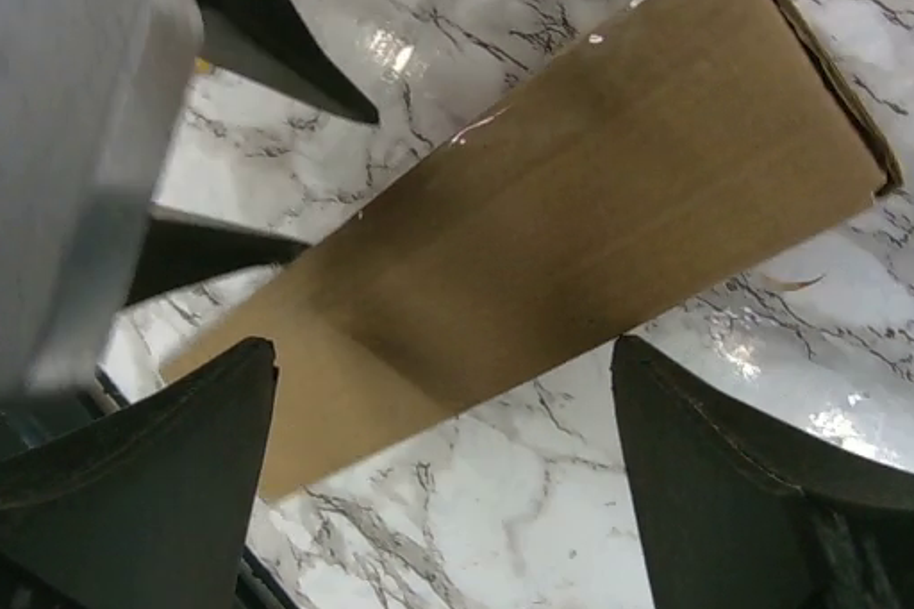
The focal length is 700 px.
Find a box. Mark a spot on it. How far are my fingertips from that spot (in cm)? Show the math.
Where the fingertips would meet: pixel (442, 352), depth ≈ 14.9 cm
Box: pixel (693, 138), depth ≈ 12.6 cm
Ahead = object depth − fingertip depth = 12.6 − 14.9 = -2.3 cm
Right of the fingertips ≈ 4.6 cm
Down from the fingertips ≈ -4.1 cm
Total distance = √(ahead² + right² + down²) = √((-2.3)² + 4.6² + (-4.1)²) = 6.6 cm
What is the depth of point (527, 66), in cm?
23.4
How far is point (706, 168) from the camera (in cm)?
12.7
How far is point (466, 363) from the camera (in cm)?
15.7
